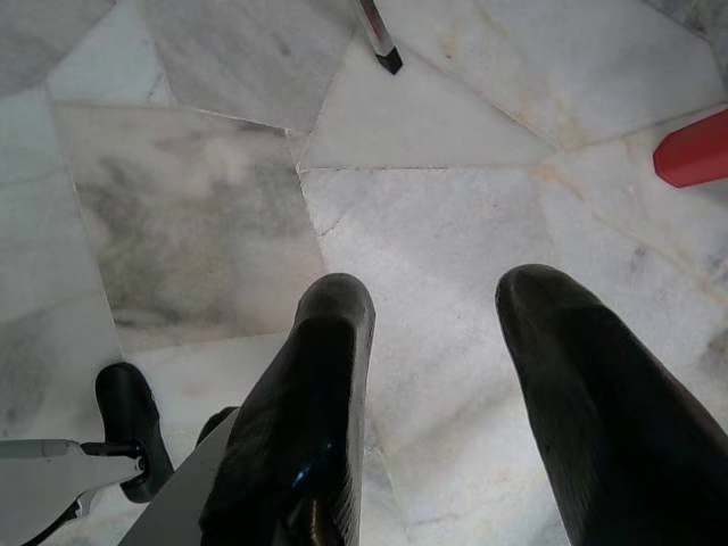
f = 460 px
Prompt: need distance the marble floor located at (x=433, y=216) to the spot at pixel (x=380, y=180)
Tell me briefly.
Response: roughly 3.6in

